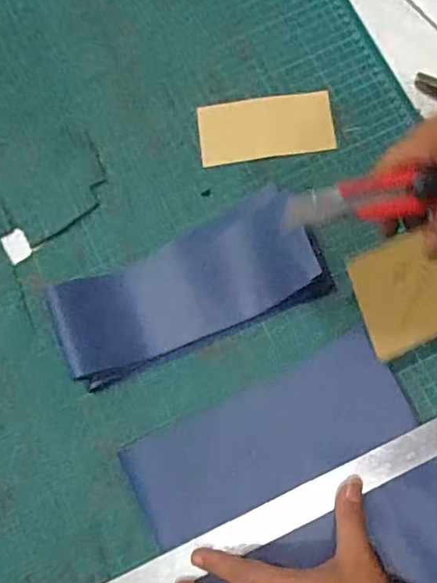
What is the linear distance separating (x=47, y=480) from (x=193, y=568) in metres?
0.138

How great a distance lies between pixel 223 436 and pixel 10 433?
6.92 inches

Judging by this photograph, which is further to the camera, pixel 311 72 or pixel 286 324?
pixel 311 72

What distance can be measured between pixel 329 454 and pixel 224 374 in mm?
108

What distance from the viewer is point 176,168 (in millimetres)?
516

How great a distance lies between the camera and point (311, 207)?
365 millimetres

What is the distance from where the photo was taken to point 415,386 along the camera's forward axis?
16.27 inches

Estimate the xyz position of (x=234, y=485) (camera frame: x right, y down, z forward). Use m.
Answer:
(0.013, 0.154, 0.411)

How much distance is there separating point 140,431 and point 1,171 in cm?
27.0

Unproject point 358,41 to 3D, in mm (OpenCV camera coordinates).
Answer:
(135, -226, 530)

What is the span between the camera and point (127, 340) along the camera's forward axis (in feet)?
1.540

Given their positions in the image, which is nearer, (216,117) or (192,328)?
(192,328)

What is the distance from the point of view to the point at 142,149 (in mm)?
531

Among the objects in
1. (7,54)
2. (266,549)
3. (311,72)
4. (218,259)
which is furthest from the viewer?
(7,54)

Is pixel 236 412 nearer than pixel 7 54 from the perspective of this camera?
Yes

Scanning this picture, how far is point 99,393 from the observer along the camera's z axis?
46.2cm

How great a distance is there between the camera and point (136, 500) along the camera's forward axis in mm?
427

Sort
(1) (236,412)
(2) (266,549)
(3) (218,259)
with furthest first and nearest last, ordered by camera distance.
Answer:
1. (3) (218,259)
2. (1) (236,412)
3. (2) (266,549)

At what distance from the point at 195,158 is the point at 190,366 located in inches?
7.55

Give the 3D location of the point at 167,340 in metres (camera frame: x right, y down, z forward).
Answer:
(-0.039, 0.046, 0.467)

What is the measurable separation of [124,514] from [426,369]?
10.53 inches

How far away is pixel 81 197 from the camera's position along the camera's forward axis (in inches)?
20.76

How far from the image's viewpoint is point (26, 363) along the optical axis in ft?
1.599
